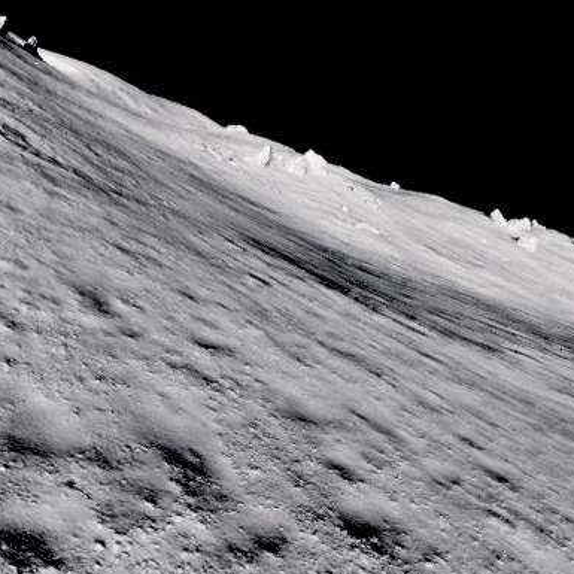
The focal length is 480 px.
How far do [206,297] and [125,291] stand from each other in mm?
2082

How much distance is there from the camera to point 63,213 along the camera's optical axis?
12.1m

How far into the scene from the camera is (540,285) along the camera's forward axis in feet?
194

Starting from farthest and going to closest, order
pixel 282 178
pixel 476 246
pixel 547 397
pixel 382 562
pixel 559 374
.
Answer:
pixel 476 246, pixel 282 178, pixel 559 374, pixel 547 397, pixel 382 562

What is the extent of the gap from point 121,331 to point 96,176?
1131 cm

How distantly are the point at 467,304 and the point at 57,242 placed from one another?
26.8m

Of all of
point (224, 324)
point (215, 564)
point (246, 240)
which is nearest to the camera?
point (215, 564)

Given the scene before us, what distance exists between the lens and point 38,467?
503 cm

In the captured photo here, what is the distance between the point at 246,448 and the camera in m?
6.69

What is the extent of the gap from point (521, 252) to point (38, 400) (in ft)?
263

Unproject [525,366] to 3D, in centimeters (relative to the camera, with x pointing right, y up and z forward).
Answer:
(1000, -318, 2010)

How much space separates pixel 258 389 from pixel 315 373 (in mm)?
1925

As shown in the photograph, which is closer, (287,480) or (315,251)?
(287,480)

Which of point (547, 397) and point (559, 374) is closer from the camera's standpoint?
point (547, 397)

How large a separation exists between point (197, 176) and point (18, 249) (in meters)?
26.4

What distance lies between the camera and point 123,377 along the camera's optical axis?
6.96m

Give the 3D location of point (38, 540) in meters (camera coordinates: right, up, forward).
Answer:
(-2.06, -2.07, 4.39)

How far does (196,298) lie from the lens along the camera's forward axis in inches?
427

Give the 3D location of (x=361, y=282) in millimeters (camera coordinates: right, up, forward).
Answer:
(3620, 338, 22924)

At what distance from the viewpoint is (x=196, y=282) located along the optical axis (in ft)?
38.7

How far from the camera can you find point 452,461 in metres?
8.87

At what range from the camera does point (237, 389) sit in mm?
7979
